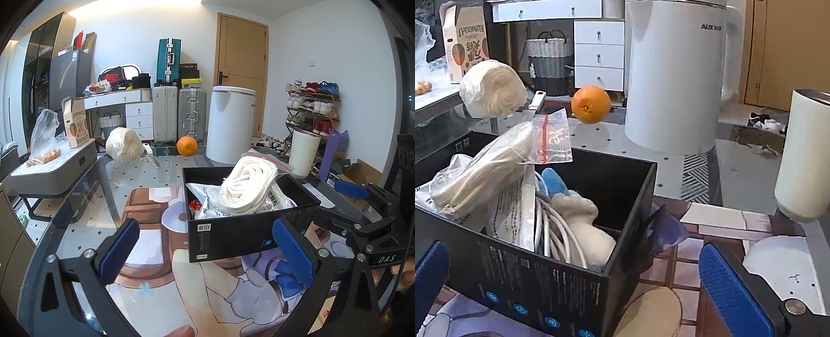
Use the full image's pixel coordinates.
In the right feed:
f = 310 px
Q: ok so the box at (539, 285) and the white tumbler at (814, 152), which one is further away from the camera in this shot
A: The white tumbler
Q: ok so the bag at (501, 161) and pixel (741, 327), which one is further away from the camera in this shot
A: The bag at (501, 161)
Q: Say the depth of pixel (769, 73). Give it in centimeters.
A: 215.5 centimeters
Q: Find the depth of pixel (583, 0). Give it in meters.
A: 1.739 meters
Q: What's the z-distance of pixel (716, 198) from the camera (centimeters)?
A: 32.8 centimeters
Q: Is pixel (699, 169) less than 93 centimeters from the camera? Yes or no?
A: Yes
